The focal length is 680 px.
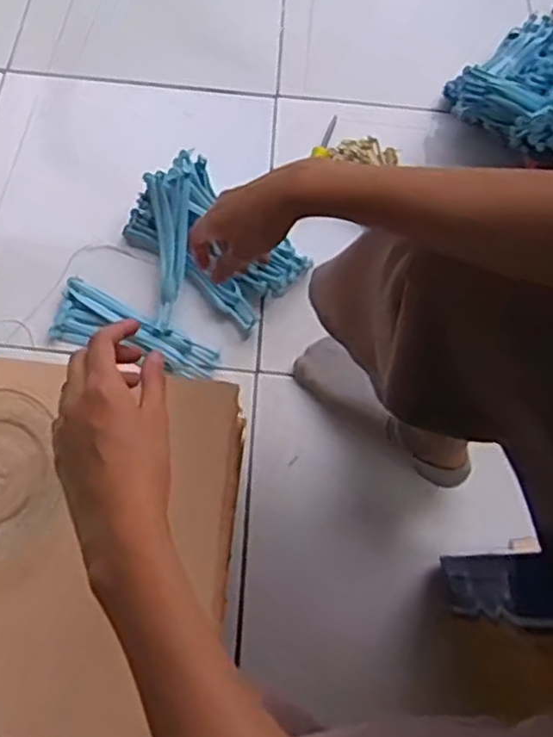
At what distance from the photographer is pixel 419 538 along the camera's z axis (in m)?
0.792

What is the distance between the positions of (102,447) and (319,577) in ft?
1.367

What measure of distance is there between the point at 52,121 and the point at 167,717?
29.31 inches

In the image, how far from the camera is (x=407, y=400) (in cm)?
49.7

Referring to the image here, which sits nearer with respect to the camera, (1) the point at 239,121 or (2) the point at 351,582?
(2) the point at 351,582

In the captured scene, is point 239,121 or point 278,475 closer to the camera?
point 278,475

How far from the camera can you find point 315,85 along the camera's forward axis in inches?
49.84

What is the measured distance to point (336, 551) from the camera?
2.544ft

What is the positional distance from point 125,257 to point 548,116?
54.0 cm

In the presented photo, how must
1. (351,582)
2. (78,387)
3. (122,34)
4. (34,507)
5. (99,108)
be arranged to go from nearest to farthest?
1. (78,387)
2. (34,507)
3. (351,582)
4. (99,108)
5. (122,34)

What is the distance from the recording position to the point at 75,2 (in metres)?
1.201

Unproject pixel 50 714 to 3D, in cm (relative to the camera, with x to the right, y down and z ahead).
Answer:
(-15.0, 21.5, 51.5)

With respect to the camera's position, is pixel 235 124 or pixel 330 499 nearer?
pixel 330 499

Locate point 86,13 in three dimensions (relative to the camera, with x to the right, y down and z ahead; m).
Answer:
(-0.383, -0.706, 1.226)

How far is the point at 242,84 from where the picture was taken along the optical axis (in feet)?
4.608

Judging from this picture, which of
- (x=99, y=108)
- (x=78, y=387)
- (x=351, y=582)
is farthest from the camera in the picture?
(x=99, y=108)

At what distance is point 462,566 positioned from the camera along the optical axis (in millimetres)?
716

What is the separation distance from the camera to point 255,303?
82.6 centimetres

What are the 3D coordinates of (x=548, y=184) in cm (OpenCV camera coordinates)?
(14.9, -10.1, 37.3)

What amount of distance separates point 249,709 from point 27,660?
22.5 cm

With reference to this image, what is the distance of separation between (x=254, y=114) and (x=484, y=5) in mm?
520

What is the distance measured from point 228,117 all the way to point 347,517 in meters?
0.523

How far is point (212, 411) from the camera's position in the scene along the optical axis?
1.819ft
